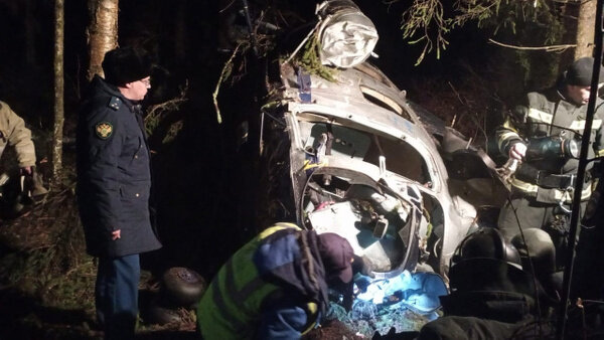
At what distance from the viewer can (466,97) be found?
337 inches

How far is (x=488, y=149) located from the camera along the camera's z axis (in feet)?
17.9

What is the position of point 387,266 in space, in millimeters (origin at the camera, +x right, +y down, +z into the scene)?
(733, 828, 4895)

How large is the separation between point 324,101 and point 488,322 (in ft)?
9.11

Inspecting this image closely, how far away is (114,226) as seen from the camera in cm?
337

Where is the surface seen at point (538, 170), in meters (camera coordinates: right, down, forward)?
(2.02, 0.00, 4.86)

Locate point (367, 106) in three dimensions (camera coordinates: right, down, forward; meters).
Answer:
(0.61, -0.59, 5.23)

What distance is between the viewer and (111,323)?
11.5 feet

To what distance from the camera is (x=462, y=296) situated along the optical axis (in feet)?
9.68

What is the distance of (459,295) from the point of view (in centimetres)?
297

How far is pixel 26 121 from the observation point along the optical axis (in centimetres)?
771

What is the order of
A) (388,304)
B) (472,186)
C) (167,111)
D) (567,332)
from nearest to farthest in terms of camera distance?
(567,332), (388,304), (472,186), (167,111)

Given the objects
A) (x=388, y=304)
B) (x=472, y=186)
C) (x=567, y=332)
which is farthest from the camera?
(x=472, y=186)

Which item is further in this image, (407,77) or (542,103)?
(407,77)

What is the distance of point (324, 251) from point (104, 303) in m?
1.77

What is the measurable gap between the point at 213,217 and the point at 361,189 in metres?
1.63

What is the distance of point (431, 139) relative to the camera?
5668 mm

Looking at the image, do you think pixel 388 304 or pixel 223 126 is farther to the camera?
pixel 223 126

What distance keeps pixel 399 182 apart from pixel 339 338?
1432mm

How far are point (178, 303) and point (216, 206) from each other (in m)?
1.69

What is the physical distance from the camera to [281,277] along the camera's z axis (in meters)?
2.44

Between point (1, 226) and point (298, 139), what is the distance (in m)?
2.94

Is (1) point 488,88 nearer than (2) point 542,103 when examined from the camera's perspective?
No
